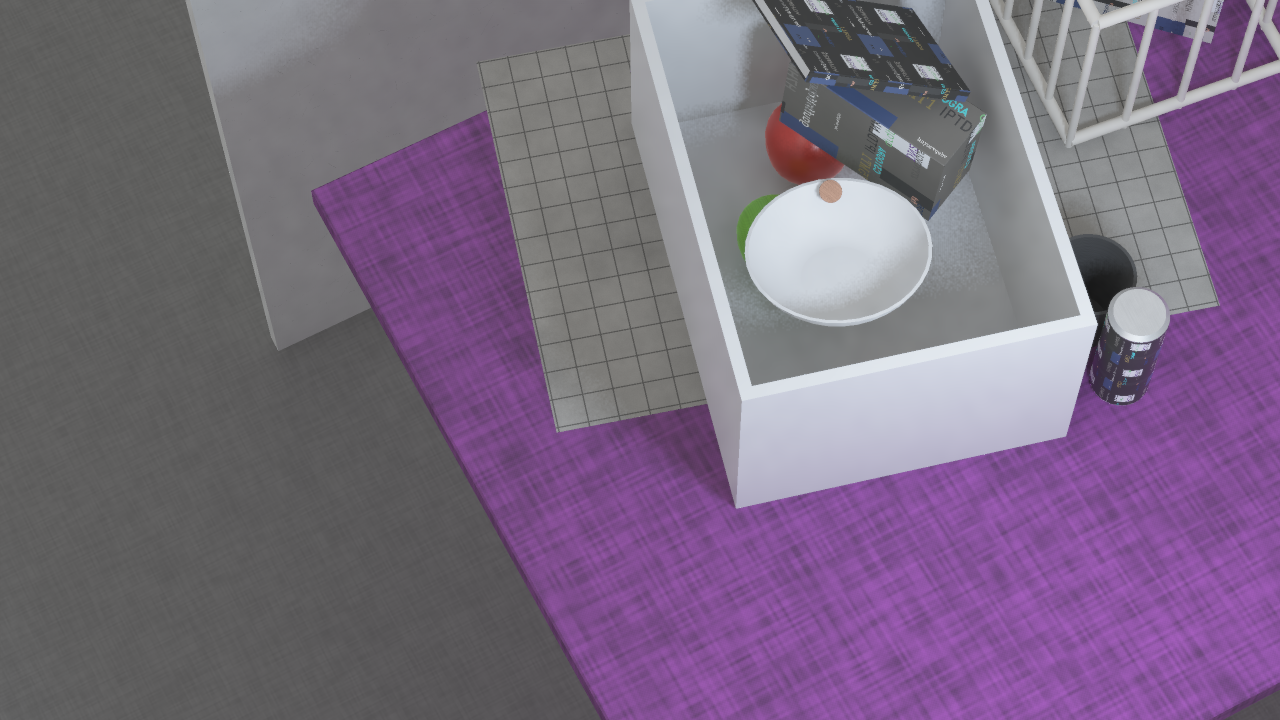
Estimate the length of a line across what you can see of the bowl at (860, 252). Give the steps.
True span ≈ 15.8 cm
Endpoints: (745, 252), (931, 252)
Span in pixels = 931 - 745 = 186 px
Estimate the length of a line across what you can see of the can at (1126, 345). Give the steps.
True span ≈ 5.2 cm
Endpoints: (1100, 337), (1158, 355)
Span in pixels = √((1158 - 1100)² + (355 - 337)²) = 61 px
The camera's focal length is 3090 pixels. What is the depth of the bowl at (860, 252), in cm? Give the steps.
Depth = focal length × true span / span in pixels = 3090 × 15.8 / 186 = 262.5 cm
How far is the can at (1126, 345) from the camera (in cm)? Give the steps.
Depth = focal length × true span / span in pixels = 3090 × 5.2 / 61 = 263.4 cm
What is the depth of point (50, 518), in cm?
354.0
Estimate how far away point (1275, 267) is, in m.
2.797
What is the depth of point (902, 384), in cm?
254.3
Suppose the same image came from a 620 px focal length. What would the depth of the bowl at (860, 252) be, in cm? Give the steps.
Depth = focal length × true span / span in pixels = 620 × 15.8 / 186 = 52.7 cm
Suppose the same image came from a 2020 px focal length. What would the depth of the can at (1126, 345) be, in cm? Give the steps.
Depth = focal length × true span / span in pixels = 2020 × 5.2 / 61 = 172.2 cm
